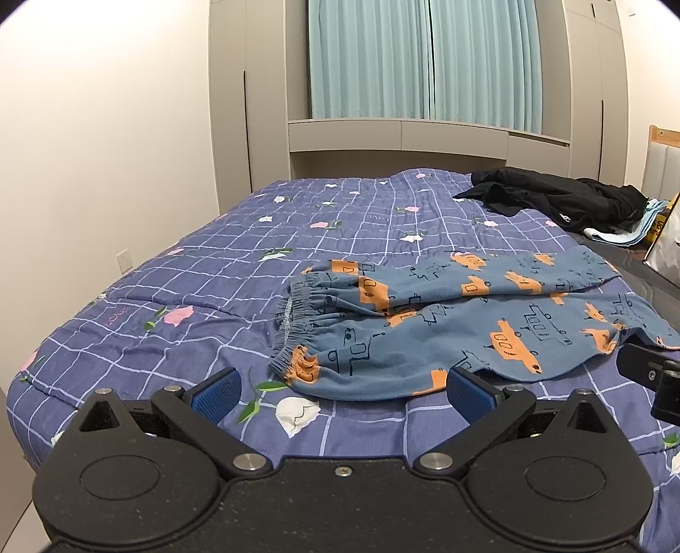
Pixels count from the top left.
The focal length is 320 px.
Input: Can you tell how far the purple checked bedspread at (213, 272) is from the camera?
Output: Somewhere near 0.53m.
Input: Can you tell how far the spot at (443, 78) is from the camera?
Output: Somewhere near 1.83m.
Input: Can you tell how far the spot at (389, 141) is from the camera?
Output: Somewhere near 1.74m.
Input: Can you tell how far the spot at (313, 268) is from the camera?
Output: Somewhere near 0.47m.
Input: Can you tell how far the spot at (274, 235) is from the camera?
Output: Somewhere near 0.69m.
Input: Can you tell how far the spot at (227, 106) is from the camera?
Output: Somewhere near 1.71m.
